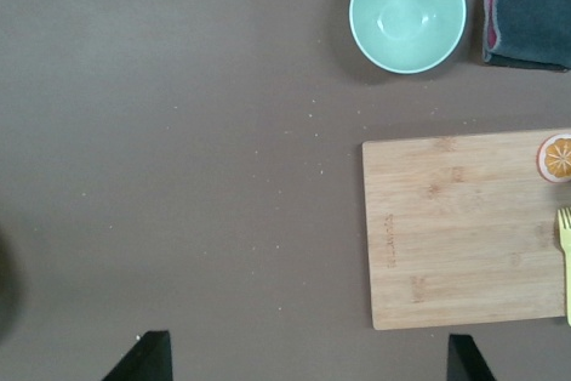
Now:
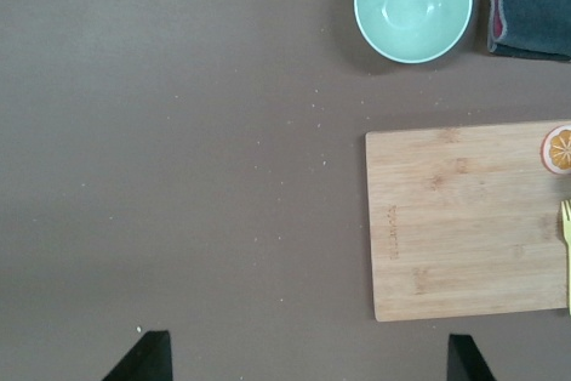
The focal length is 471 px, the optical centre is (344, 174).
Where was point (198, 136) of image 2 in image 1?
[197, 146]
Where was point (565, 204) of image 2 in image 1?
[561, 212]
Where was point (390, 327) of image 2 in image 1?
[388, 335]
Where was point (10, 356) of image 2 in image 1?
[10, 364]
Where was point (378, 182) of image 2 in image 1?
[375, 191]
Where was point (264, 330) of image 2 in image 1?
[263, 339]
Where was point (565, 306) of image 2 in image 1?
[563, 314]
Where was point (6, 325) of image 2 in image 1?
[7, 334]
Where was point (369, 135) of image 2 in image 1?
[365, 144]
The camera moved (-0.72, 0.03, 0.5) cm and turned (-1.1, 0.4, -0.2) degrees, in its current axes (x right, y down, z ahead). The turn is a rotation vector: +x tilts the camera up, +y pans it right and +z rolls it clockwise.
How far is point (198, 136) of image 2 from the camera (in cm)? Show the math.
Same point in image 1: (197, 146)
Lens distortion: small
With the camera's turn undone = (197, 146) rotated by (1.1, -0.4, 0.2) degrees = (193, 136)
Shift in x = 193 - 198 = -5 px, too small to triangulate
Depth by eye ≈ 54.8 cm
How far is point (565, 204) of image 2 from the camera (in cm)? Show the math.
Same point in image 1: (561, 212)
Lens distortion: small
With the camera's turn undone = (561, 212) rotated by (1.1, -0.4, 0.2) degrees = (557, 204)
Shift in x = 557 - 565 = -8 px, too small to triangulate
Depth by eye ≈ 55.6 cm
